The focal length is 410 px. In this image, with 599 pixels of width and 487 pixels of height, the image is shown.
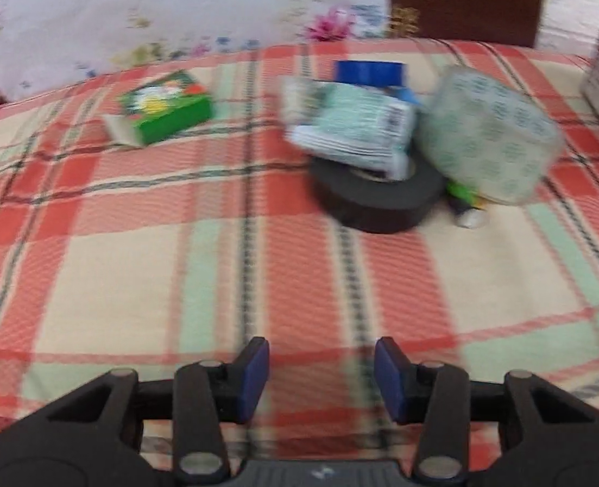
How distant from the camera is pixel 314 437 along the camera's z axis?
12.8cm

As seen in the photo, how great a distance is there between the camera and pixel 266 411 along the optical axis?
5.33 inches

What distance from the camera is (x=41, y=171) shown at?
0.24 m

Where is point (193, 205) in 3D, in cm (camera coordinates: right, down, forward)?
(-5.6, -2.0, 20.9)

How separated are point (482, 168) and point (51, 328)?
225 millimetres

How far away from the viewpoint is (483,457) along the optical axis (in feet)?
0.39

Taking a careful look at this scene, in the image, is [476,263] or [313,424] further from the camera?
[476,263]

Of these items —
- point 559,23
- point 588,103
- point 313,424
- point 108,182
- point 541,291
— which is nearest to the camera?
point 313,424

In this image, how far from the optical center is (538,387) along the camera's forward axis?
8.0 cm

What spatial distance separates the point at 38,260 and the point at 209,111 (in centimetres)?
14.5

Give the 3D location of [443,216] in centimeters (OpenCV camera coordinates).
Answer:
(7.4, -1.4, 19.9)

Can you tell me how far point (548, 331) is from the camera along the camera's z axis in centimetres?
15.1

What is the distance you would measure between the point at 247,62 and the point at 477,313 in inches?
10.93

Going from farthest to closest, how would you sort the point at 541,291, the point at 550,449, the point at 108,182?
1. the point at 108,182
2. the point at 541,291
3. the point at 550,449

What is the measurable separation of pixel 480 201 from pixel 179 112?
191mm

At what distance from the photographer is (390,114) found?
0.20 metres

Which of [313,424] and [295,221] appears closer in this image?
[313,424]

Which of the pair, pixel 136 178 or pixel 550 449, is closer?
pixel 550 449

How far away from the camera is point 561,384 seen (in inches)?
5.24

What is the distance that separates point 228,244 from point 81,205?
0.10 metres

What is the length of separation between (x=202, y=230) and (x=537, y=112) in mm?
208

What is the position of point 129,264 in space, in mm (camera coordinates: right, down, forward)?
(-82, 10, 185)

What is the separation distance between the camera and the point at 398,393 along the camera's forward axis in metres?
0.10
